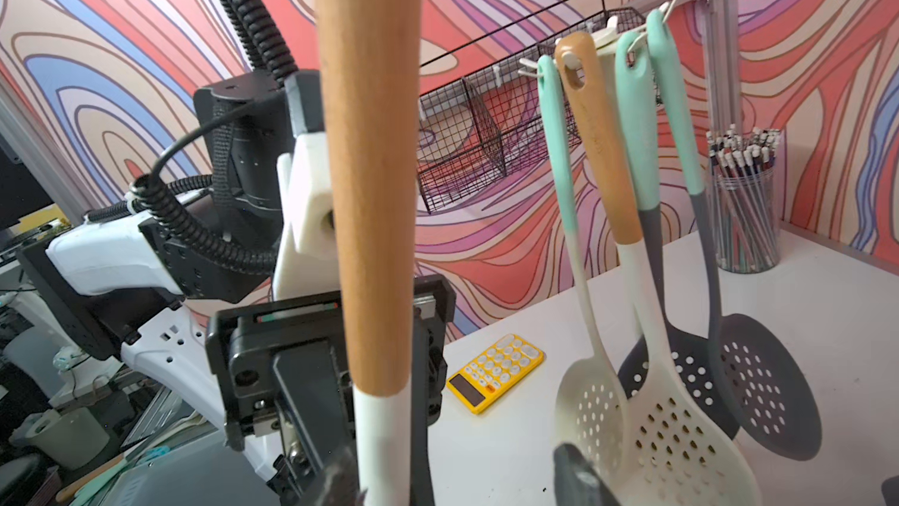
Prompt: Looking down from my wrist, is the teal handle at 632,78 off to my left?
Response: no

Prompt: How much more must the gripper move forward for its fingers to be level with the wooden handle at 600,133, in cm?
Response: 17.6 centimetres

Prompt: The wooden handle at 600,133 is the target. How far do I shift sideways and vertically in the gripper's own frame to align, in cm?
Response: right by 8.6 centimetres, then up by 3.5 centimetres

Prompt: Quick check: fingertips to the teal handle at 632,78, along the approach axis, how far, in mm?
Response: 175 millimetres

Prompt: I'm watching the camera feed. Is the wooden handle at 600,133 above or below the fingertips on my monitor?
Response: above

